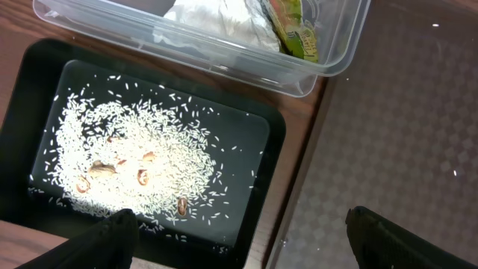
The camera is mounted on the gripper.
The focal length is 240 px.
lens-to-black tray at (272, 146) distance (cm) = 28
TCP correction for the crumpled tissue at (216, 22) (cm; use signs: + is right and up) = -3, +7
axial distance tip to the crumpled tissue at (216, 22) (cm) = 22
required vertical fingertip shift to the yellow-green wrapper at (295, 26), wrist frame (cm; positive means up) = +6
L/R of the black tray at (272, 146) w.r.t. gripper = right
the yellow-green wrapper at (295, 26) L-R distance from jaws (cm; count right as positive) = +5
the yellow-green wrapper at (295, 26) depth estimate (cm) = 23
